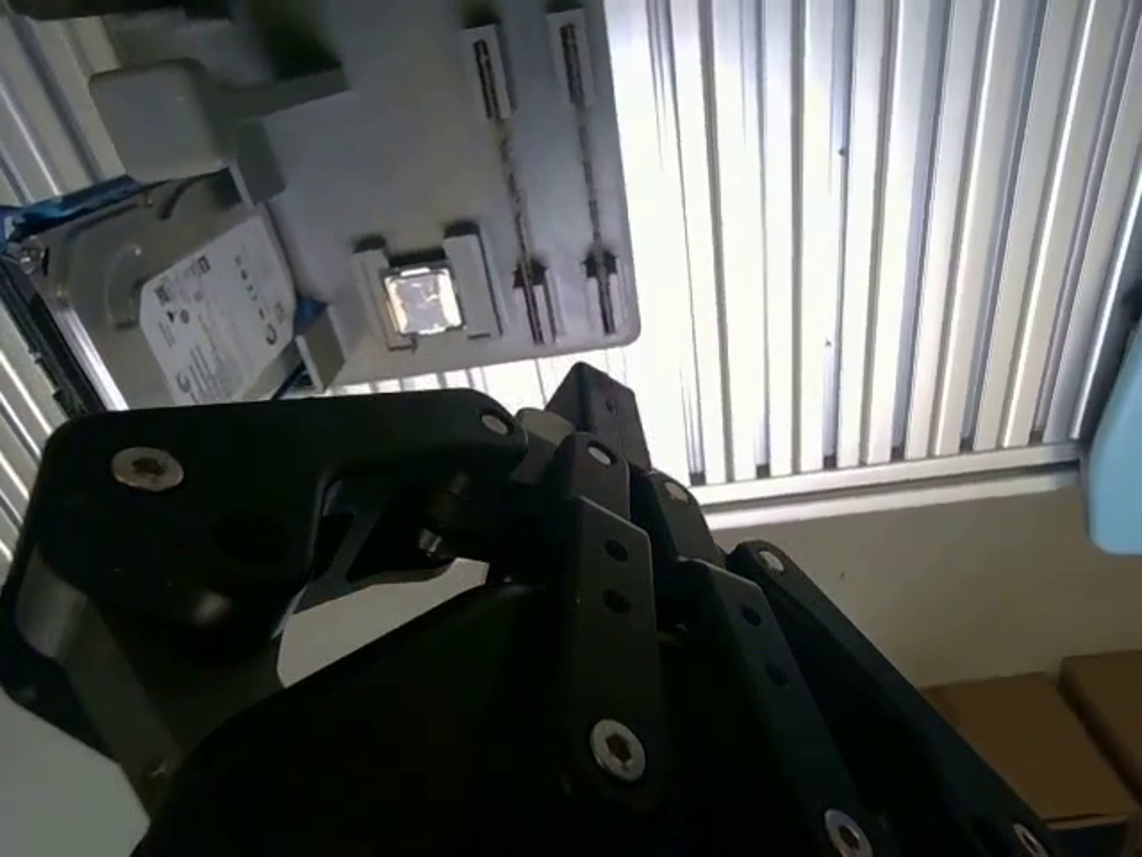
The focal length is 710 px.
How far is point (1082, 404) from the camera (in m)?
0.393
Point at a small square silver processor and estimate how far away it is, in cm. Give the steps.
Location: (422, 293)
Endpoints: (414, 269), (431, 335)
Size in the image = √((431 - 414)² + (335 - 269)²) = 68 px
True size ≈ 3.4 cm
Distance = focal length × true size / size in the image = 710 × 3.4 / 68 = 35.5 cm
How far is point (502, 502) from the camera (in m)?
0.111
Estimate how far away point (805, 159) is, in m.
0.330
